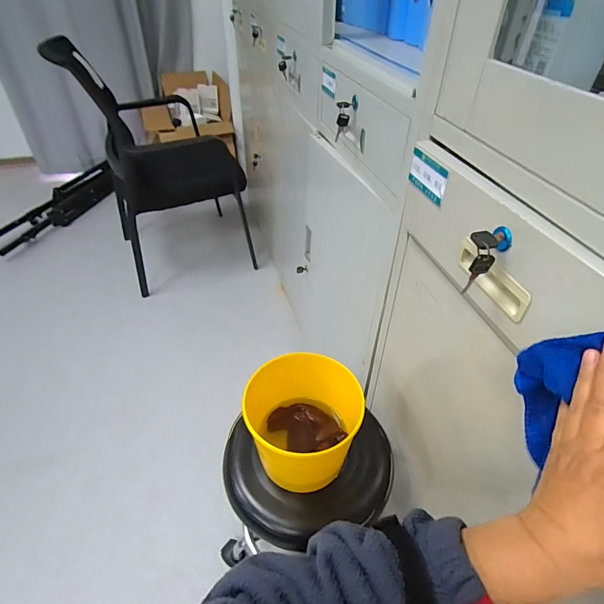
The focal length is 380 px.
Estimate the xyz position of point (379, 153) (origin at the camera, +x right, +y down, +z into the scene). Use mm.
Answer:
(132, -254, 656)

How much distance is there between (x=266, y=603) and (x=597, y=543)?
0.701 feet

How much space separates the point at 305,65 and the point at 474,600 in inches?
42.47

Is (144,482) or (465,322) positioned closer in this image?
(465,322)

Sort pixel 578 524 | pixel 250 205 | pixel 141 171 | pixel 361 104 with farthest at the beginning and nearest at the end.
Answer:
1. pixel 250 205
2. pixel 141 171
3. pixel 361 104
4. pixel 578 524

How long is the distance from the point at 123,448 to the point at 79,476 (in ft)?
0.439

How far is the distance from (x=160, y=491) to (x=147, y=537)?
0.413 ft

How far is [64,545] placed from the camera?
3.489 feet

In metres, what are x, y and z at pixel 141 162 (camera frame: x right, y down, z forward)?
(-0.560, -0.487, 1.338)

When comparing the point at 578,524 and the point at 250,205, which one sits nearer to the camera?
the point at 578,524

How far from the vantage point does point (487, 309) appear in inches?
16.52

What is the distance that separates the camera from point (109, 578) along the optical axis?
107.2 cm

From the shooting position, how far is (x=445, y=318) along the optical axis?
52.6cm

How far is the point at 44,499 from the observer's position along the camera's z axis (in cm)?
108.1

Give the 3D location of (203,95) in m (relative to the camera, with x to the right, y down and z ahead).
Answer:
(-0.651, -1.361, 2.530)

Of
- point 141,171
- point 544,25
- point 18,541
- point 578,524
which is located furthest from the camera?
point 141,171

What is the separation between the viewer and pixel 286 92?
112.0 cm

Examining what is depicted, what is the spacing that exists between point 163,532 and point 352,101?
126.3 centimetres

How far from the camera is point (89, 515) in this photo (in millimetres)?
1113

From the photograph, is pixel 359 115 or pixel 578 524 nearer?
pixel 578 524

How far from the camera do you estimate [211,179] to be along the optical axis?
1.533 metres

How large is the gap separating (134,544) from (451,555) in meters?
1.179

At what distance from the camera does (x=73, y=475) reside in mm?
1137
